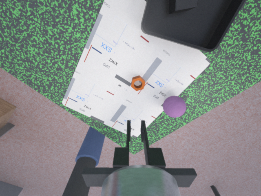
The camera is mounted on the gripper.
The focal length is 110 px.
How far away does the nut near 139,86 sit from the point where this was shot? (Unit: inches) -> ~11.0 in
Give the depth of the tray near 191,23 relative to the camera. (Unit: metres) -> ~0.218 m
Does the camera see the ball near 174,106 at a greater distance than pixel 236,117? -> no
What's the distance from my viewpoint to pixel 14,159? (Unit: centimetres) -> ~165.1 cm
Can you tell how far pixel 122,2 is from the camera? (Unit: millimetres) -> ~204 mm
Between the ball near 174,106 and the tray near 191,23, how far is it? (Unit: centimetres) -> ~17.7 cm
